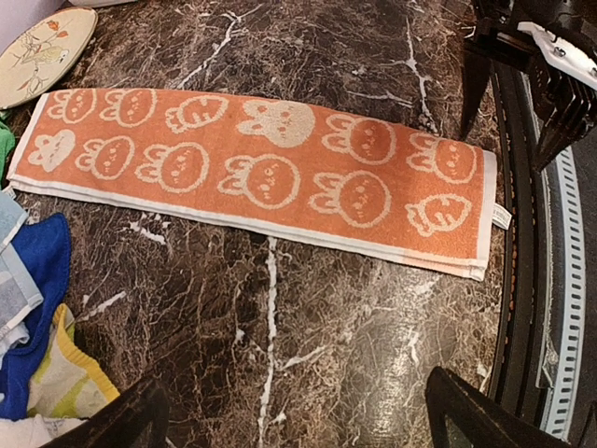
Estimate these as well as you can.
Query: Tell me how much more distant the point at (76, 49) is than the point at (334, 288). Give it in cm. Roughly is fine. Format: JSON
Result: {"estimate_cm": 6}
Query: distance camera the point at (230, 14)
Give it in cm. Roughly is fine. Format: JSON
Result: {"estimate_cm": 34}
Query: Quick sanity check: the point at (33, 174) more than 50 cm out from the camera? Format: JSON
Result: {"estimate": false}
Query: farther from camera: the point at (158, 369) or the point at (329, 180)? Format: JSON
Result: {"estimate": "point at (329, 180)"}
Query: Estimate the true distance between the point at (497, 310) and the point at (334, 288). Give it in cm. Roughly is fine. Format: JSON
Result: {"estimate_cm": 15}
